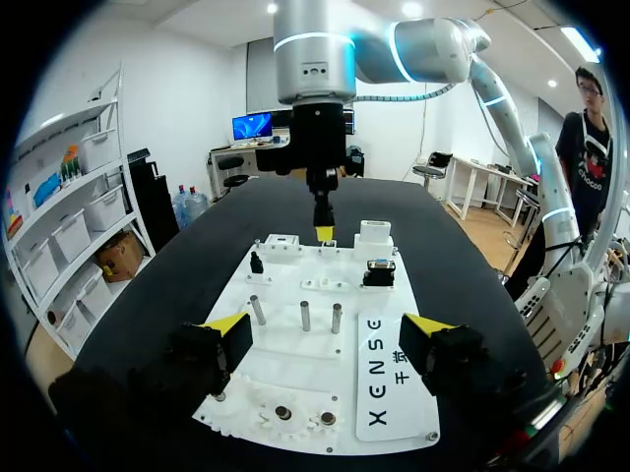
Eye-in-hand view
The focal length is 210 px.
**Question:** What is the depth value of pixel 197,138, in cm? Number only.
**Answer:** 200.1

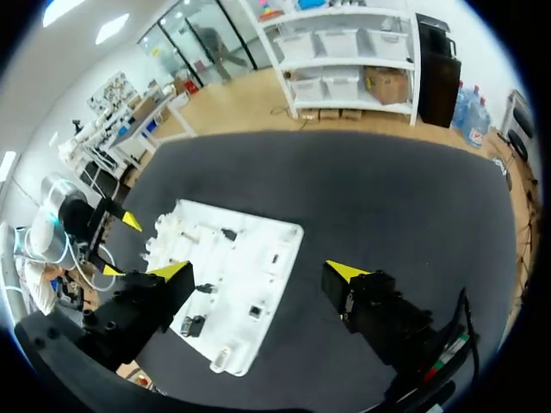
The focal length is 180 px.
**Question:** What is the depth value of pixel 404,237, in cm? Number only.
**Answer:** 19.3

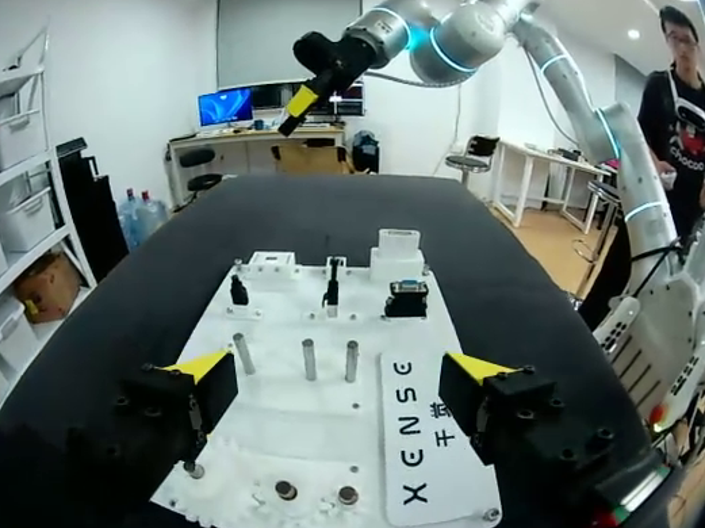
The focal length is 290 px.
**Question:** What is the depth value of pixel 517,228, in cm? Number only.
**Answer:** 245.9

